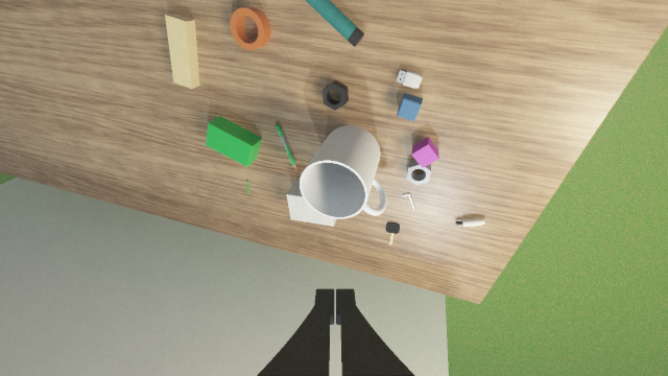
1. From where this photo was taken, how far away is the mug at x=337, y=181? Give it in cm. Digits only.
44.5
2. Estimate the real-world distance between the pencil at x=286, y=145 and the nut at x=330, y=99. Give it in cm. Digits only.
11.2
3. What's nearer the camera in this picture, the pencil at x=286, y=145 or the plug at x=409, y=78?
plug
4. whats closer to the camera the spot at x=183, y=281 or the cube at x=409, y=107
cube at x=409, y=107
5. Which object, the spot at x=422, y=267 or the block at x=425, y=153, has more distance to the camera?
spot at x=422, y=267
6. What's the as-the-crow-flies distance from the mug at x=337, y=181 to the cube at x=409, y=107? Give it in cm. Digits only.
15.7
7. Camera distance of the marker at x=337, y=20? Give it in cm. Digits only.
32.6
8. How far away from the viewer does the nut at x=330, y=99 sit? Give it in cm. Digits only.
39.3
